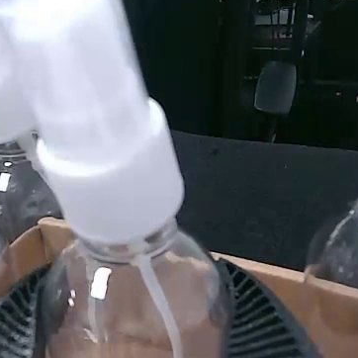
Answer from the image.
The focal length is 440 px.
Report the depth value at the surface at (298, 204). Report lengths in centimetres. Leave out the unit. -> 26.6
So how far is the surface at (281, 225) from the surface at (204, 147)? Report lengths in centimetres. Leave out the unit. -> 9.8
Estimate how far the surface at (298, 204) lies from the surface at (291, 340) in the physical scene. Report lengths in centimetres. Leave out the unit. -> 18.0
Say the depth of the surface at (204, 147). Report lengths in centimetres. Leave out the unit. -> 32.6
